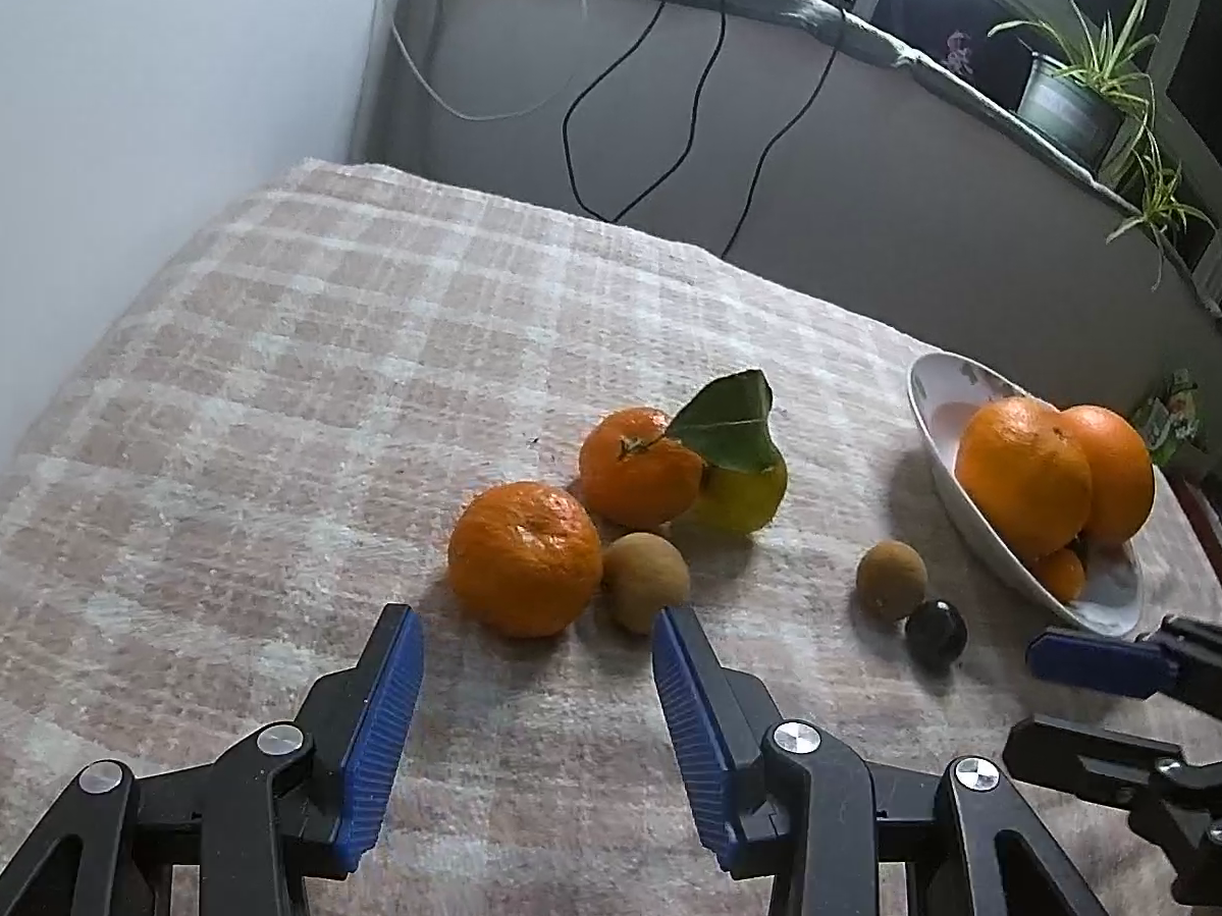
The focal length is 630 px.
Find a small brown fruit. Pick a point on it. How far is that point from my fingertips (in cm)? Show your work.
Where the fingertips would meet: at (538, 622), depth ≈ 13.1 cm
Small brown fruit: at (646, 582), depth ≈ 16.0 cm
Forward = object depth - fingertip depth = 16.0 - 13.1 = 2.9 cm
Right of the fingertips ≈ 2.8 cm
Down from the fingertips ≈ -0.3 cm
Total distance = sqrt(forward^2 + right^2 + down^2) = sqrt(2.9^2 + 2.8^2 + (-0.3)^2) = 4.0 cm
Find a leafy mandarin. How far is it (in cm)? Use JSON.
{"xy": [638, 467], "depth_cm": 18.0}
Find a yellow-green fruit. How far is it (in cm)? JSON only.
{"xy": [740, 494], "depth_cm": 19.2}
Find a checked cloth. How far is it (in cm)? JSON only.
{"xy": [307, 351], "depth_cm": 21.2}
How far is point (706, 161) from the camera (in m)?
0.548
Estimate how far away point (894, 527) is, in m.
0.229
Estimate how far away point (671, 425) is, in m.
0.177
